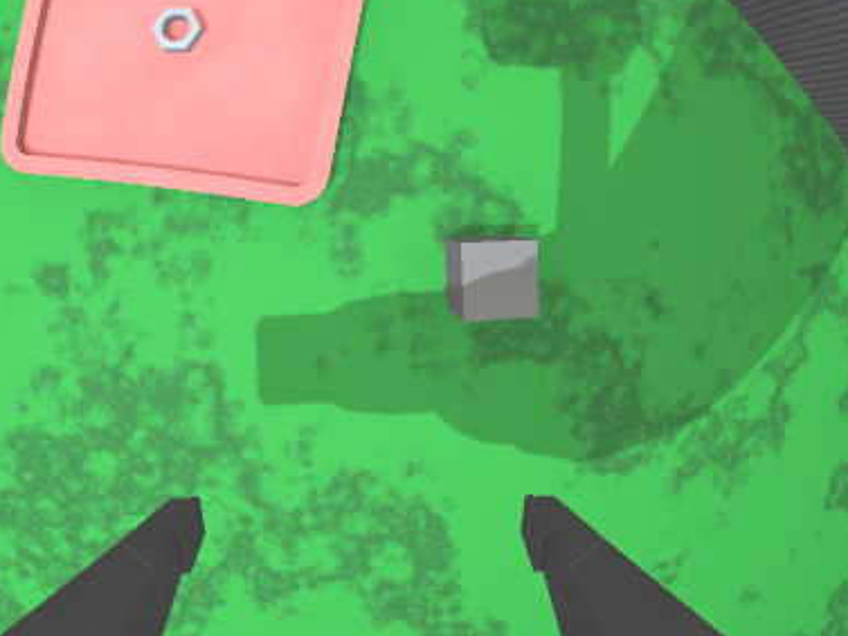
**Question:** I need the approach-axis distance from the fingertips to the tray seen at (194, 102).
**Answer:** 11.4 cm.

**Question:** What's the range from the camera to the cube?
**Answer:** 22.8 cm.

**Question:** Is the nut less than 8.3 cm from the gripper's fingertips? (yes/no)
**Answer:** No.

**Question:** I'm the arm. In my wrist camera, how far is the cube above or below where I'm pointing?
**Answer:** 3.9 cm up.

